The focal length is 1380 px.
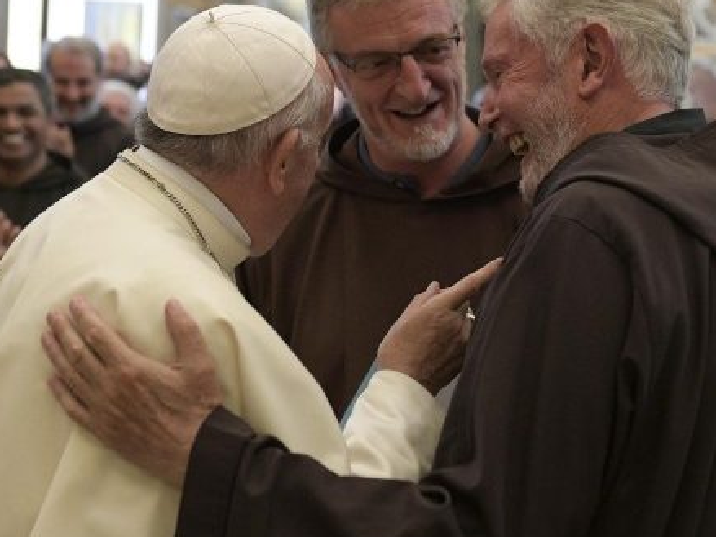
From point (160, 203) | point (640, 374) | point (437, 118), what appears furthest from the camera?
point (437, 118)

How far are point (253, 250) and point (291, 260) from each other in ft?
2.56

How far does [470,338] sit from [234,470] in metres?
0.36

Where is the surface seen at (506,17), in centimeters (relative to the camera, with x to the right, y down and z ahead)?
(21, -36, 194)

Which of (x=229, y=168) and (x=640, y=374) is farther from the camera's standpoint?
(x=229, y=168)

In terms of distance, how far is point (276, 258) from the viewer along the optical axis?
113 inches

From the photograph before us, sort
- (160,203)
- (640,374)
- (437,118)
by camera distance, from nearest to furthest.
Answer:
(640,374), (160,203), (437,118)

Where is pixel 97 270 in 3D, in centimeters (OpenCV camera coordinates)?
(-35, 0, 186)

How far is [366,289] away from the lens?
109 inches

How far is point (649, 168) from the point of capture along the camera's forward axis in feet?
5.81

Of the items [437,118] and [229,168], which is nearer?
[229,168]

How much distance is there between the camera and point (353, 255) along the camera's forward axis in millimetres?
2817

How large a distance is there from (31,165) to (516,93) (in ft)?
12.0

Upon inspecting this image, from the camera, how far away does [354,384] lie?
267 cm

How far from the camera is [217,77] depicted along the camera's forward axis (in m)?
1.96

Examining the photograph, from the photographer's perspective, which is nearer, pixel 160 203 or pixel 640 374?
pixel 640 374

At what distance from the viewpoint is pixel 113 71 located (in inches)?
379

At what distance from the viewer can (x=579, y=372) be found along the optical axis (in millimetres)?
1669

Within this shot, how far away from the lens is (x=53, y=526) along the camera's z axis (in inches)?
70.6

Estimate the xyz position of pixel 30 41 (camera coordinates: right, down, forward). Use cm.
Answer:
(-254, -176, 1084)

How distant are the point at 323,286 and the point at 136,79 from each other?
7.22 metres

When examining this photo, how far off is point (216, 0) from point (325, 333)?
9.61 metres

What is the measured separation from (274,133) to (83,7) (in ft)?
31.5
